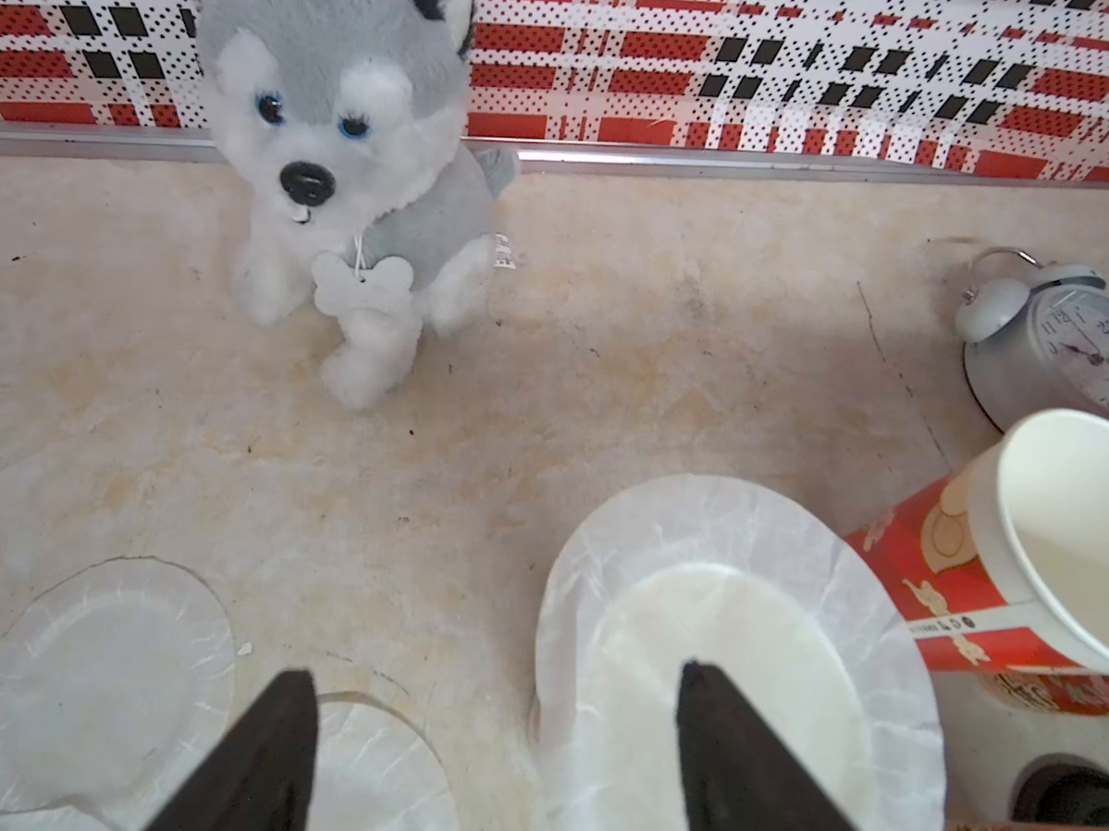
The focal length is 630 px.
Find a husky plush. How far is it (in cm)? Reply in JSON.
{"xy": [334, 27], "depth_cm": 23.7}
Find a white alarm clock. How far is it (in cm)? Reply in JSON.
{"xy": [1055, 339], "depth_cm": 41.3}
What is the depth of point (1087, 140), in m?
0.571
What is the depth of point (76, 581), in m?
0.326
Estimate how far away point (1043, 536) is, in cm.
27.8
